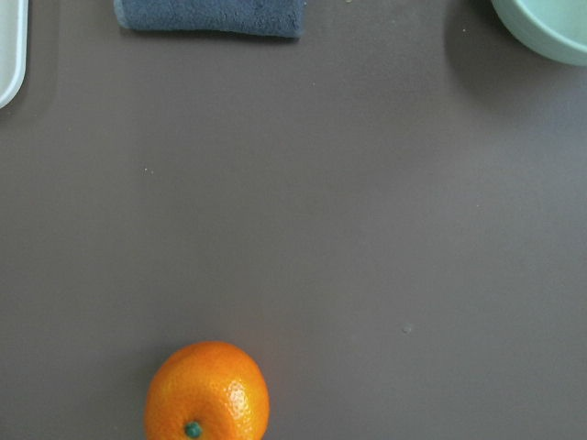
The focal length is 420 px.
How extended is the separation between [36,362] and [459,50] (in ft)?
1.167

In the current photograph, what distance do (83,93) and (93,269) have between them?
12.2 centimetres

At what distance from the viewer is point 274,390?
0.282m

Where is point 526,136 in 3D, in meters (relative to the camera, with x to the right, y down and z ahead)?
(0.150, -0.053, 0.274)

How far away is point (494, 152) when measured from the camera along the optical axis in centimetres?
27.5

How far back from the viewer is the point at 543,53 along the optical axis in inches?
9.54

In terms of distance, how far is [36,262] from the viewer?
0.295m

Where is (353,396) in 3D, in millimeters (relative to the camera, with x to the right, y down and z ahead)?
(39, 117, 279)

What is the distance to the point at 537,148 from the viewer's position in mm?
274

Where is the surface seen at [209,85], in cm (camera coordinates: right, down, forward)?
(-5.8, -9.0, 28.8)

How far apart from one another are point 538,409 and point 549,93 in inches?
8.04

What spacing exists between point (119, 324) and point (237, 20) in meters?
0.218

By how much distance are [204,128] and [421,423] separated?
0.795 ft

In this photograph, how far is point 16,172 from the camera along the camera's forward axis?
296mm

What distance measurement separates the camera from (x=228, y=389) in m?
0.236

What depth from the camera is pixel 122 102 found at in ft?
0.958

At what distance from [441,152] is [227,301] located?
0.173 m

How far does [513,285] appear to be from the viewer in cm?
27.4
